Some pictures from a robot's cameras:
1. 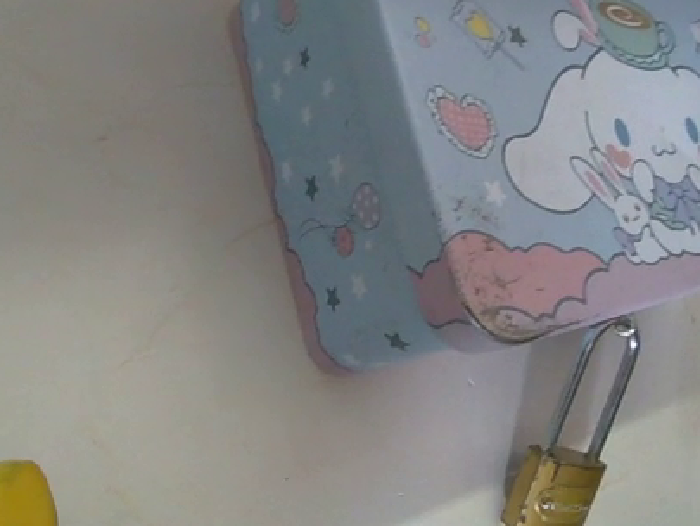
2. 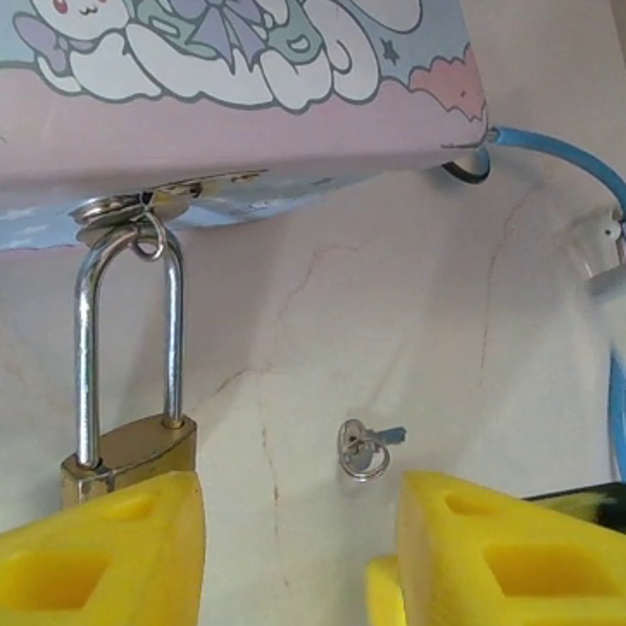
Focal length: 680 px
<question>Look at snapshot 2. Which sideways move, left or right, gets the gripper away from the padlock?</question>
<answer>right</answer>
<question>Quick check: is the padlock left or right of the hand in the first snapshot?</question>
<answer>right</answer>
